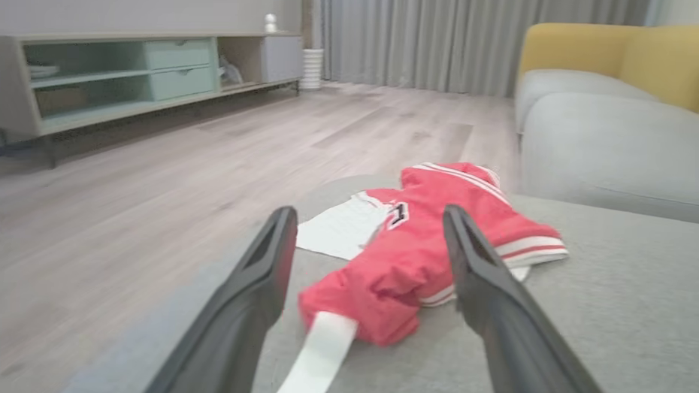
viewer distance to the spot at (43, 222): 1.14 m
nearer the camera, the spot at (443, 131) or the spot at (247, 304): The spot at (247, 304)
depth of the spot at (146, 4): 2.04 m
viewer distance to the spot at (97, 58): 1.82 m
